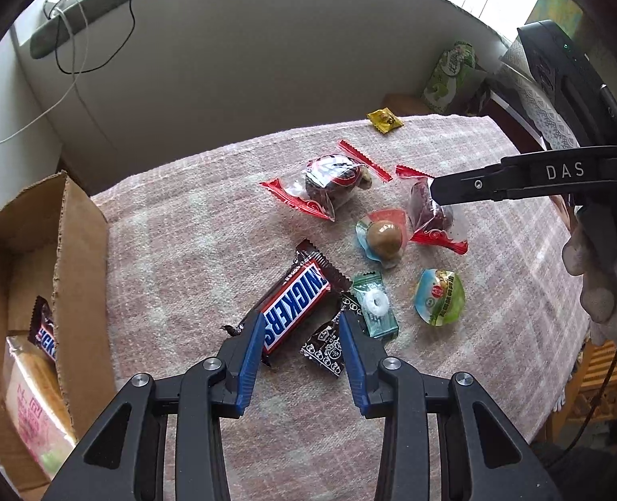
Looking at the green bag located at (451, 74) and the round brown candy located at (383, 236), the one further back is the green bag.
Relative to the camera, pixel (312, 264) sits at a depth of 5.8 inches.
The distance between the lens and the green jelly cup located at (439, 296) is 5.8 inches.
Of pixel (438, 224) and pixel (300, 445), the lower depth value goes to pixel (300, 445).
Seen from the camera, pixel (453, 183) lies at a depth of 5.1 inches.
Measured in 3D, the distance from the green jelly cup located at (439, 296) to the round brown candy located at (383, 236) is 2.2 inches.
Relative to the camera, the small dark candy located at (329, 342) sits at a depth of 5.3 inches.
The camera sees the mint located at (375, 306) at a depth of 5.9 inches.
